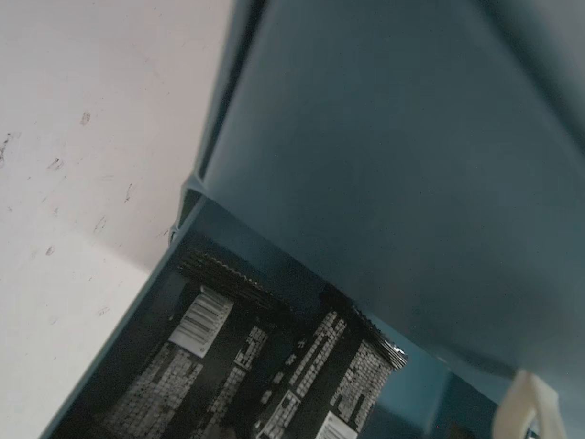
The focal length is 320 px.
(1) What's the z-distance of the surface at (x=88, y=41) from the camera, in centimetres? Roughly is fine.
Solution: I'd say 23cm.
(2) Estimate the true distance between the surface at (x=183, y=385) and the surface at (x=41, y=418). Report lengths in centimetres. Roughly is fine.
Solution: 15cm or so.
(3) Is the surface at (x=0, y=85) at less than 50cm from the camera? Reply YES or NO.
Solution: YES
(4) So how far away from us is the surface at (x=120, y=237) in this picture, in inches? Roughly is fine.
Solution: It's 9in away.
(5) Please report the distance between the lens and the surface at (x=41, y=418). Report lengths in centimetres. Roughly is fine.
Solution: The depth is 19cm.
